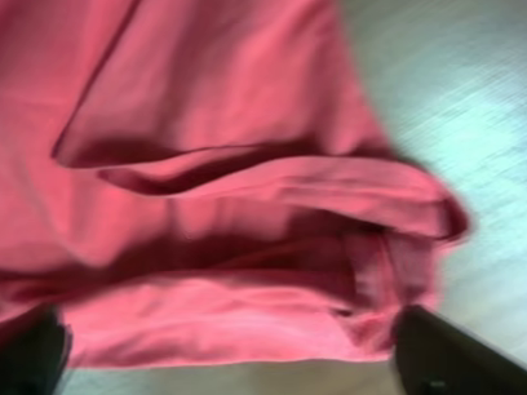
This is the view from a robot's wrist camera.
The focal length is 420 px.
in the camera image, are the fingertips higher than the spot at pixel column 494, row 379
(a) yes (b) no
a
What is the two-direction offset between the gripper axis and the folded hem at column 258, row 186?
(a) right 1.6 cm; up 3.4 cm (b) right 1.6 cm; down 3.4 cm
b
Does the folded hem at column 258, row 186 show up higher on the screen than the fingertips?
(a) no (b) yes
b
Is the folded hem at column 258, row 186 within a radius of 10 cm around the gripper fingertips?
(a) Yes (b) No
b
